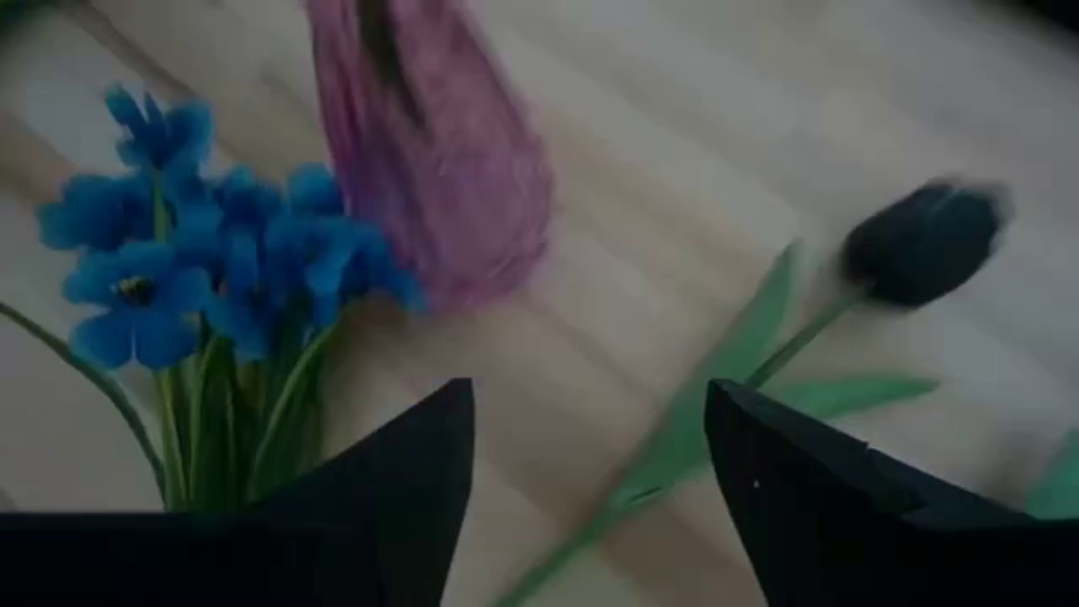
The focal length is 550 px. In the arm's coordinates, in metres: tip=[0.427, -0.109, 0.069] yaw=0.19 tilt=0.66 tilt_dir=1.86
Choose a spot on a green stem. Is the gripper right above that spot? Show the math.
Green stem: pixel (848, 300)
Spot straight below the gripper: (594, 429)
Error right in the picture ≈ 0.090 m
Error up in the picture ≈ 0.044 m
Picture right, in the arm's axes = (cos(yaw), sin(yaw)) = (cos(0.19), sin(0.19)) = (0.982, 0.189)
Picture up, in the arm's axes = (-sin(yaw), cos(yaw)) = (-0.189, 0.982)
Move = error right × picture right + error up × picture up = 0.090 × (0.982, 0.189) + 0.044 × (-0.189, 0.982) = (0.080, 0.060) m
Goal = tip + move = (0.427, -0.109) + (0.080, 0.060) = (0.507, -0.049) m
Distance to move = √(0.080² + 0.060²) = 0.100 m
Lined up (within 0.02 m)? 0.100 ≥ 0.02, so no
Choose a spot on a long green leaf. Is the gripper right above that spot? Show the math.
Long green leaf: pixel (31, 326)
Spot straight below the gripper: (594, 429)
Error right in the picture ≈ -0.205 m
Error up in the picture ≈ 0.037 m
Picture right, in the arm's axes = (cos(yaw), sin(yaw)) = (cos(0.19), sin(0.19)) = (0.982, 0.189)
Picture up, in the arm's axes = (-sin(yaw), cos(yaw)) = (-0.189, 0.982)
Move = error right × picture right + error up × picture up = -0.205 × (0.982, 0.189) + 0.037 × (-0.189, 0.982) = (-0.208, -0.002) m
Goal = tip + move = (0.427, -0.109) + (-0.208, -0.002) = (0.219, -0.111) m
Distance to move = √((-0.208)² + (-0.002)²) = 0.208 m
Lined up (within 0.02 m)? 0.208 ≥ 0.02, so no
